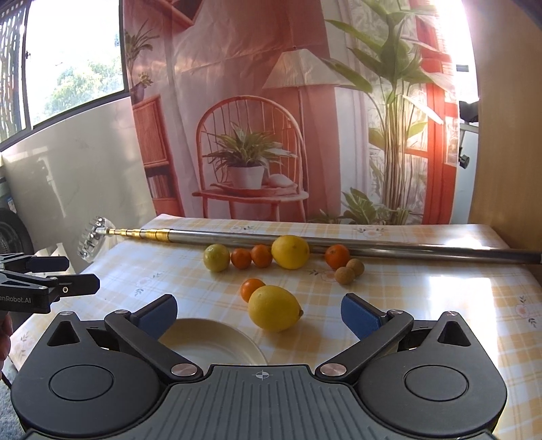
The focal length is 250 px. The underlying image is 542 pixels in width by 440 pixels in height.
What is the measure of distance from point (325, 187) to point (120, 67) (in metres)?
1.381

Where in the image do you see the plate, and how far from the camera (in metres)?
(217, 342), 0.277 metres

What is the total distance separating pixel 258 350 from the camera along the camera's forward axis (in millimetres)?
240

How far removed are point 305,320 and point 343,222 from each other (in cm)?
59.8

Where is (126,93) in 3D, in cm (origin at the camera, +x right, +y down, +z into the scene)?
(-73.6, -79.7, 109.9)

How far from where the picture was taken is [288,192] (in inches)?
33.84

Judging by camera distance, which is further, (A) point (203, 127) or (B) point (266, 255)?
(A) point (203, 127)

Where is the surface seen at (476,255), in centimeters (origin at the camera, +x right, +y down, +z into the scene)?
(37.5, 3.1, 31.7)

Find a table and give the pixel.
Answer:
(423, 305)

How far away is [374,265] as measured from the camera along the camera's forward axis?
15.02 inches

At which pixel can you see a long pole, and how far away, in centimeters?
(373, 246), 39.1 centimeters

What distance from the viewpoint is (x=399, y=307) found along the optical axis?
29.1cm

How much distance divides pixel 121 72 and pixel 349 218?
1483 mm

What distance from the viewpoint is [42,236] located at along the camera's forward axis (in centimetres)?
110.4

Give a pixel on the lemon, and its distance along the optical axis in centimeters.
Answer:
(274, 307), 27.4 centimeters

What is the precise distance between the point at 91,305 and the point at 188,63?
842 millimetres

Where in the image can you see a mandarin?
(251, 288)

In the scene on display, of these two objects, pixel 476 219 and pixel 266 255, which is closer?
pixel 266 255

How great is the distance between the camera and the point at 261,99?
2.387ft

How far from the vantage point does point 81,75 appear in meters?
1.047

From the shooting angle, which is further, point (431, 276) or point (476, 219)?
point (476, 219)

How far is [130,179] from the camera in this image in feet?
4.107
